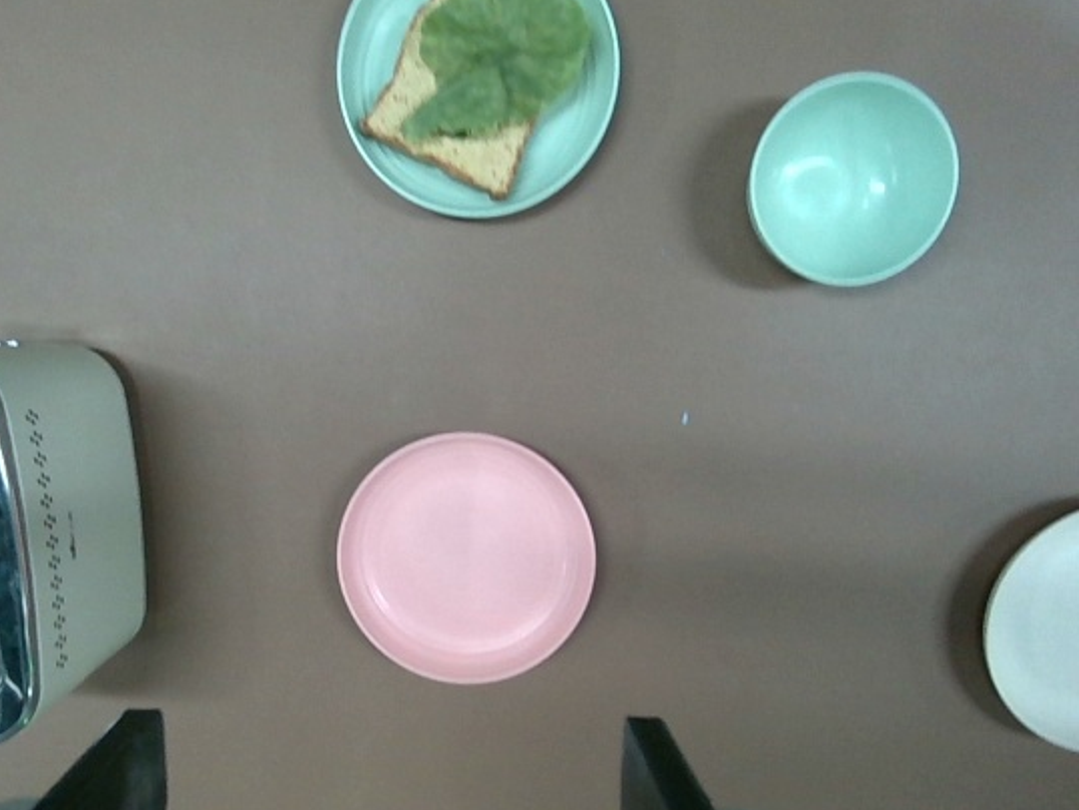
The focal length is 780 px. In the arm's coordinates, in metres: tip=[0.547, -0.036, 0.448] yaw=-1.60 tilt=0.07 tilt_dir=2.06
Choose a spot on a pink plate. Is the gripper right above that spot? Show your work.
Pink plate: at (466, 536)
Going straight down, the gripper lands at: (466, 475)
Gap right in the picture ~ -0.001 m
Gap up in the picture ~ -0.047 m
Picture right, in the arm's axes = (cos(yaw), sin(yaw)) = (cos(-1.60), sin(-1.60)) = (-0.029, -1.000)
Picture up, in the arm's axes = (-sin(yaw), cos(yaw)) = (1.000, -0.029)
Move = gap right * picture right + gap up * picture up = -0.001 * (-0.029, -1.000) + (-0.047) * (1.000, -0.029) = (-0.047, 0.002) m
Target = tip + move = (0.547, -0.036) + (-0.047, 0.002) = (0.500, -0.034) m
Distance to move = sqrt((-0.047)**2 + 0.002**2) = 0.047 m
Lined up (within 0.02 m)? 0.047 >= 0.02, so no
